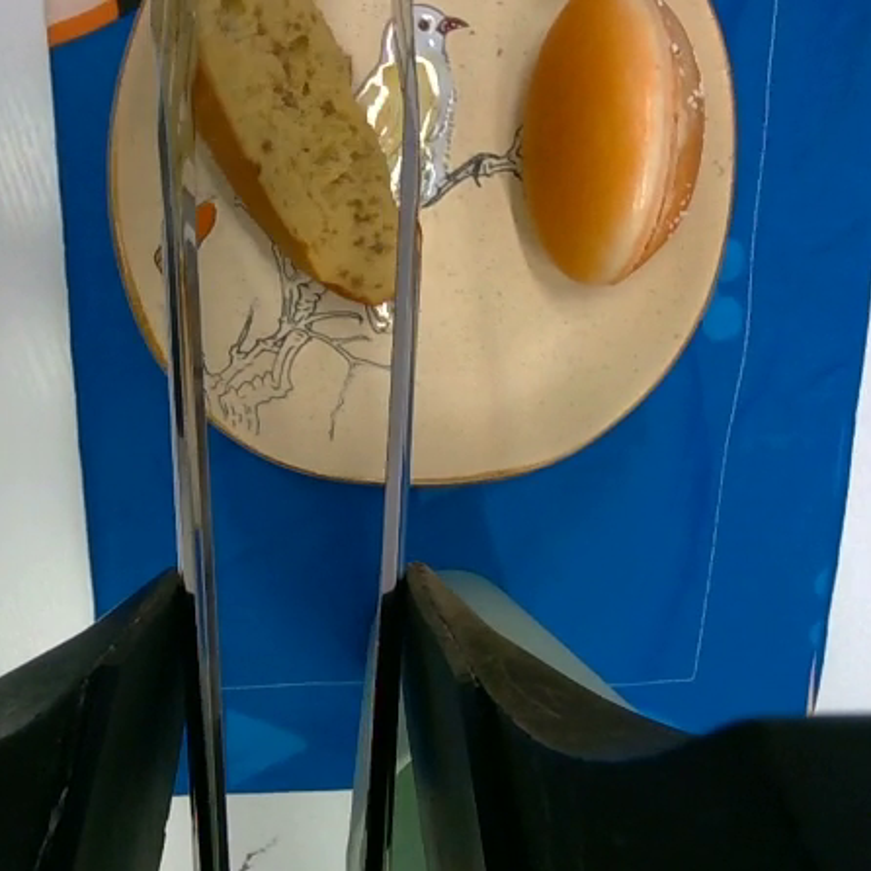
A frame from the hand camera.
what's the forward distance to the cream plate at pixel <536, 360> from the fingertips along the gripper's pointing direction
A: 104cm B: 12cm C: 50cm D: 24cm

B

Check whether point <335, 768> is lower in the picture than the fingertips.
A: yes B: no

A

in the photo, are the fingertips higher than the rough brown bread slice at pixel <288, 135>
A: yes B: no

B

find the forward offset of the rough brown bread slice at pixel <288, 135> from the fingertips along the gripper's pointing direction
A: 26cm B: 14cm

B

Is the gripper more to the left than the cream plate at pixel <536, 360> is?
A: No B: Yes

B

